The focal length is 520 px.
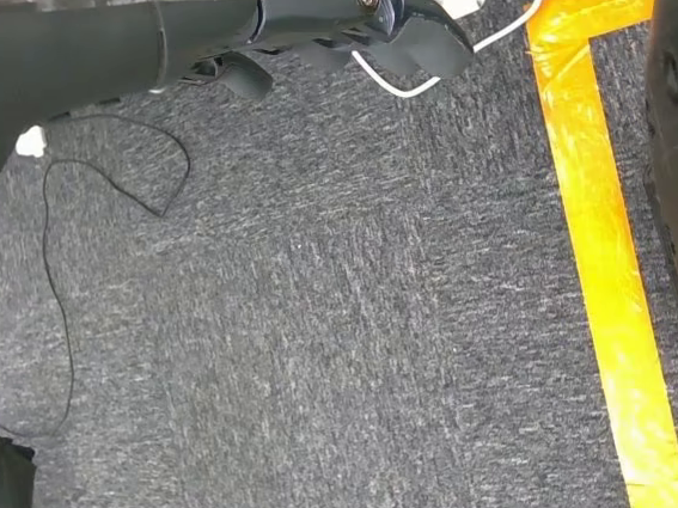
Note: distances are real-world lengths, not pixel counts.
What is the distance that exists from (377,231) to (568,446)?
336mm

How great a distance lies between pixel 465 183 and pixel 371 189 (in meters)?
0.12

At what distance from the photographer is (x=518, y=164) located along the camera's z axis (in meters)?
0.59

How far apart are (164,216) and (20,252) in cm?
37.9

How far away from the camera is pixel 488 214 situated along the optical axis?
0.60 m

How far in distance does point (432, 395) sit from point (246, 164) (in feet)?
1.34

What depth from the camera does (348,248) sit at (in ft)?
2.25

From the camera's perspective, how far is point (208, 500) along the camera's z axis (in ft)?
2.66

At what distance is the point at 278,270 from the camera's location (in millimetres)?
735

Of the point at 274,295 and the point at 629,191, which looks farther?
the point at 274,295

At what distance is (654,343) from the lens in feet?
1.77

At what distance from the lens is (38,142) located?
3.071 feet

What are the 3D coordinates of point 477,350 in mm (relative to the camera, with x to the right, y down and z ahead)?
(166, 116, 620)

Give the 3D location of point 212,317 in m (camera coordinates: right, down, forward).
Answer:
(-0.194, 0.097, 0.790)

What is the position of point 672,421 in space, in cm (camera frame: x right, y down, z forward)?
(35.0, 17.6, 53.8)

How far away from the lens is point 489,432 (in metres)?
0.62

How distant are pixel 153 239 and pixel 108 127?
214mm

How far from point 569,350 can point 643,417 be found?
99 mm

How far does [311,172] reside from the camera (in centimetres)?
70.2

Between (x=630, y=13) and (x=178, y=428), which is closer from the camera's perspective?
(x=630, y=13)
